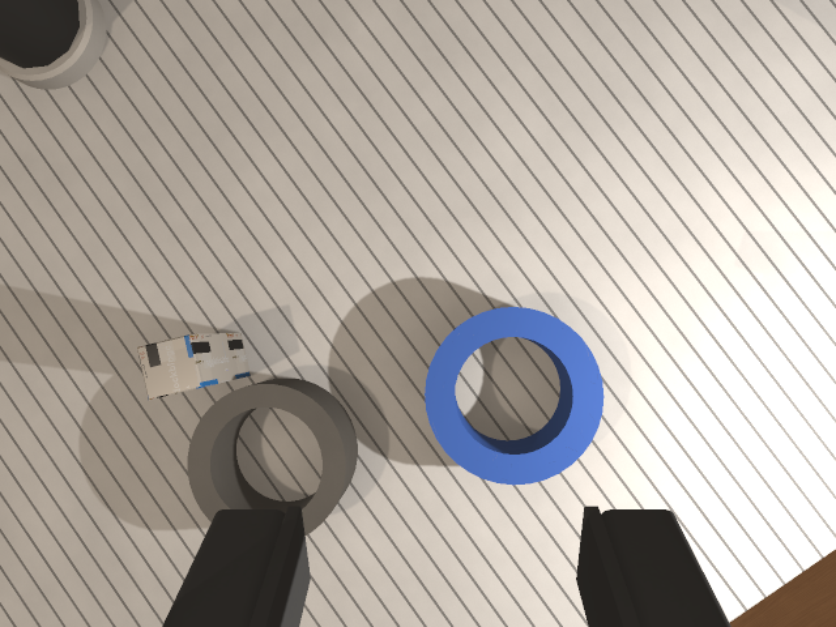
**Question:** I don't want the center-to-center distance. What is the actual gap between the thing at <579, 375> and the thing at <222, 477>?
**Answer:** 59 mm

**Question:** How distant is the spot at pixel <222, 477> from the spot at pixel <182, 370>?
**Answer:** 96 mm

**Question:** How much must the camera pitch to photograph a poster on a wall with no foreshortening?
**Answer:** 86°

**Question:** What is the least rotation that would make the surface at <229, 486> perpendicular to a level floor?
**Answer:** 0°

